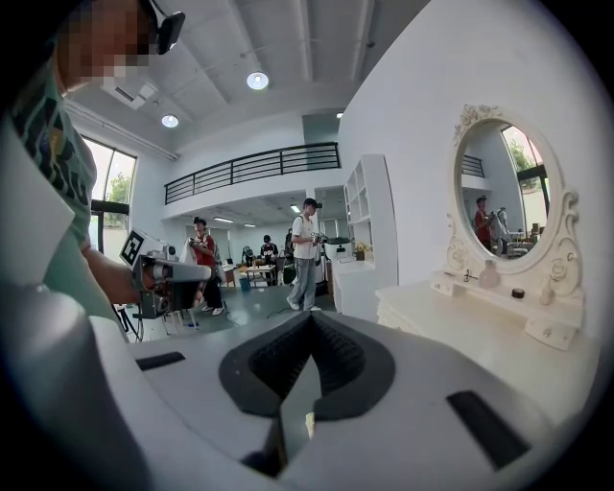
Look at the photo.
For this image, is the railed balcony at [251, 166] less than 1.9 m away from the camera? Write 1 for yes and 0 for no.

0

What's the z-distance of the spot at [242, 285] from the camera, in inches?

I'd estimate 134.1 in.

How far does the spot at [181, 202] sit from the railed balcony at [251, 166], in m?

Around 2.804 m.

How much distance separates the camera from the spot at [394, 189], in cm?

About 124.6 cm from the camera.

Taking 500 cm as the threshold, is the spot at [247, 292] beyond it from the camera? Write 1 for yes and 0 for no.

0

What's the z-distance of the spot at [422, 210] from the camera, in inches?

34.6 in, roughly.

